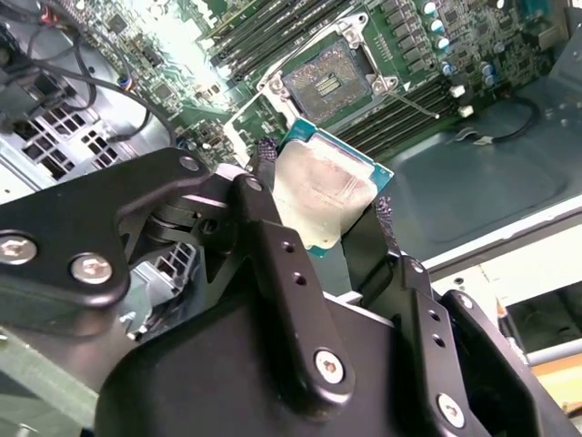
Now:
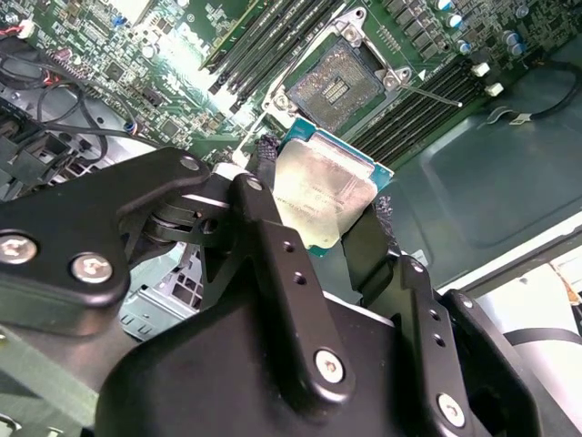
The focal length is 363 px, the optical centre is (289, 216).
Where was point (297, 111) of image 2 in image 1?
[289, 98]
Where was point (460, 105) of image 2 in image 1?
[437, 117]
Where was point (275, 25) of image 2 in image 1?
[283, 12]
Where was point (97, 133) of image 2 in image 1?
[88, 81]
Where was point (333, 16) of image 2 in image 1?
[338, 16]
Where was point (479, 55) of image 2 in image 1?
[458, 78]
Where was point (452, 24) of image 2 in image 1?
[440, 45]
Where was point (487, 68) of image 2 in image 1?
[463, 91]
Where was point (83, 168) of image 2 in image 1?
[64, 114]
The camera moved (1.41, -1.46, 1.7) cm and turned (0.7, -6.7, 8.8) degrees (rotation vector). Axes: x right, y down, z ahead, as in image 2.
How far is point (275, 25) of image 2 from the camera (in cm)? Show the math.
Same point in image 1: (283, 12)
Lens distortion: small
Without the rotation = (283, 12) rotated by (-0.7, 6.7, -8.8) degrees = (295, 18)
Disparity in x = 295 - 275 = 20 px
Pixels from centre = 295 - 289 = 6 px
Depth = (focal length · move right - pixels from centre · move ahead) / disparity = (363 · 1.41 - 6 · 1.7) / 20 = (511.83 - 10.2) / 20 = 501.63 / 20 = 25.1 cm
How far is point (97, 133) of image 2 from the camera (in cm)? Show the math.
Same point in image 1: (88, 81)
Lens distortion: small
Without the rotation = (88, 81) rotated by (-0.7, 6.7, -8.8) degrees = (124, 121)
Disparity in x = 124 - 97 = 27 px
Pixels from centre = 124 - 289 = -165 px
Depth = (focal length · move right - pixels from centre · move ahead) / disparity = (363 · 1.41 - (-165) · 1.7) / 27 = (511.83 - (-280.5)) / 27 = 792.33 / 27 = 29.3 cm
